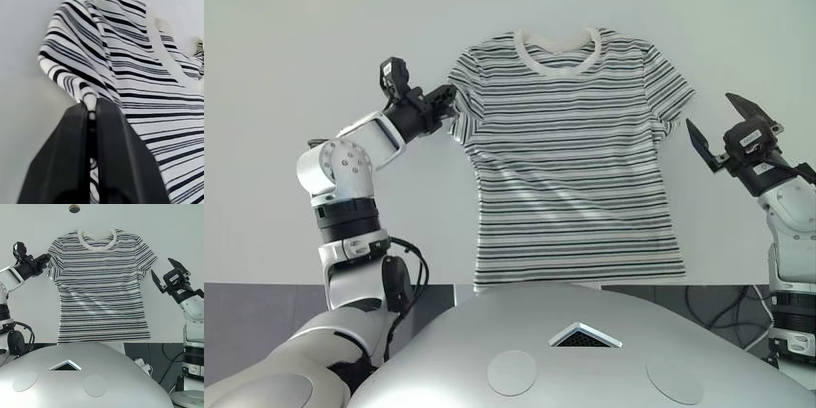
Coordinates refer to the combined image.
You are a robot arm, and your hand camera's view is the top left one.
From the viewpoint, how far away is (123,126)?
7.3cm

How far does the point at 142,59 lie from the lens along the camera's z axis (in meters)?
0.18

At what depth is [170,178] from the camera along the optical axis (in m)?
0.16

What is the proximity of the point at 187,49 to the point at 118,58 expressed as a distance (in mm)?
159

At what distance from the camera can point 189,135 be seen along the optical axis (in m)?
0.20

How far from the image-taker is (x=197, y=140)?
207 millimetres

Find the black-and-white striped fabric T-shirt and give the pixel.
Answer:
(173, 120)

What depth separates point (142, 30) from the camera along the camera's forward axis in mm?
198

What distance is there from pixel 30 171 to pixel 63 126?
0.02 metres

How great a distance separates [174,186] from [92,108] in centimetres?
11.4

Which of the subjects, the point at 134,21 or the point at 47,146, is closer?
the point at 47,146

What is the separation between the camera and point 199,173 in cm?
18.9

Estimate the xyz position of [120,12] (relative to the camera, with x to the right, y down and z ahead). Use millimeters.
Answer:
(17, -86, 186)

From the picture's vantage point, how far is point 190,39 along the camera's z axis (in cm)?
29.6

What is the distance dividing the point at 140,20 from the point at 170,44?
0.194 feet

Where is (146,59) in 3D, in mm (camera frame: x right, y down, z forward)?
(41, -40, 187)

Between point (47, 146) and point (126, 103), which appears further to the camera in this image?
point (126, 103)
